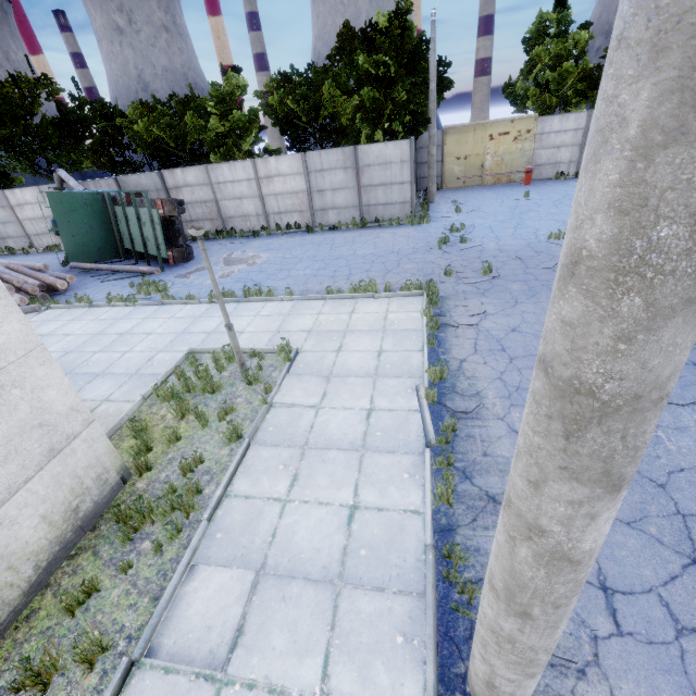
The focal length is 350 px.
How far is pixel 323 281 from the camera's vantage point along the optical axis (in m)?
12.5

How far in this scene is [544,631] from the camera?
206 centimetres

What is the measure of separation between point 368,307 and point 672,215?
945 centimetres

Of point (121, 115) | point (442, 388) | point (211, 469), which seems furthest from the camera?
point (121, 115)

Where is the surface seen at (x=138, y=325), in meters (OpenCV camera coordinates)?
(-6.65, -0.71, 11.05)

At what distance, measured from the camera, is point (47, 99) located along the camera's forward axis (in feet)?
75.4

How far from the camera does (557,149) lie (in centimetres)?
2291

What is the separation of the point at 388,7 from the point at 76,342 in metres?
92.7

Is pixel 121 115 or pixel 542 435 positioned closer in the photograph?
pixel 542 435

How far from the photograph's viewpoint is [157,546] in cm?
460

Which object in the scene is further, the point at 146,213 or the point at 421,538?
the point at 146,213

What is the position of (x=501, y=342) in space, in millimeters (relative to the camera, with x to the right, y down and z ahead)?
(3510, -136, 7938)

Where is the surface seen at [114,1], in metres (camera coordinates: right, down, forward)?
(-51.28, -76.14, 76.50)

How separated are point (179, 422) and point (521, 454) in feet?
22.2

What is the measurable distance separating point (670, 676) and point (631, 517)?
1614mm

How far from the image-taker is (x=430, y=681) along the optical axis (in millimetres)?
3195

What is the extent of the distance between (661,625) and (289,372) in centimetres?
665

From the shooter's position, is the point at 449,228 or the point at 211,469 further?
the point at 449,228

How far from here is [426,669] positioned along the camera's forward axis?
3273 millimetres

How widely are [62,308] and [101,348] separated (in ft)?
17.0

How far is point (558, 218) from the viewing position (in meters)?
15.8

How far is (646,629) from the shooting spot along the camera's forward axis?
3.43 meters

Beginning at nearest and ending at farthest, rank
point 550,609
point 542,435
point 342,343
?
1. point 542,435
2. point 550,609
3. point 342,343
